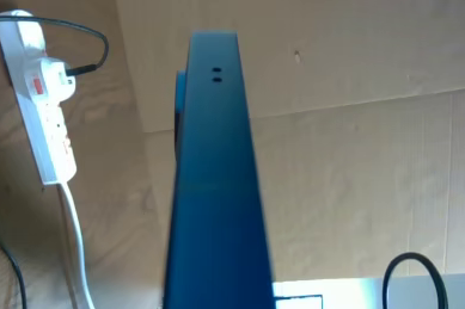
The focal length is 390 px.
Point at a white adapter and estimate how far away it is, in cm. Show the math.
Location: (44, 86)
Endpoints: (19, 106), (74, 89)
Apparent size = sqrt((74 - 19)^2 + (106 - 89)^2) = 58 px
True size ≈ 6.7 cm
Depth = focal length * true size / apparent size = 390 * 6.7 / 58 = 45.1 cm
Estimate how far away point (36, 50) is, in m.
0.456
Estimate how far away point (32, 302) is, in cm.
46.2
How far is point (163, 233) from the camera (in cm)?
99.0
